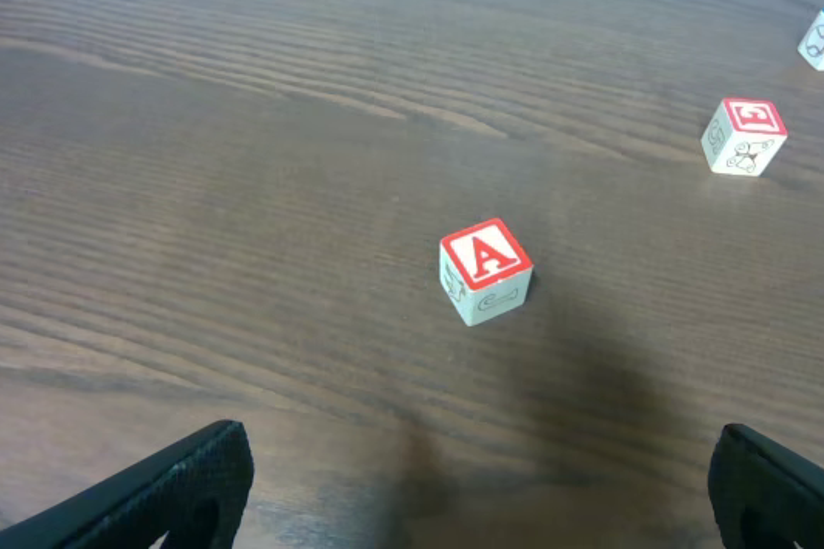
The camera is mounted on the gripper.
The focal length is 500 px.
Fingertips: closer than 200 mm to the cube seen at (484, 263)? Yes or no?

Yes

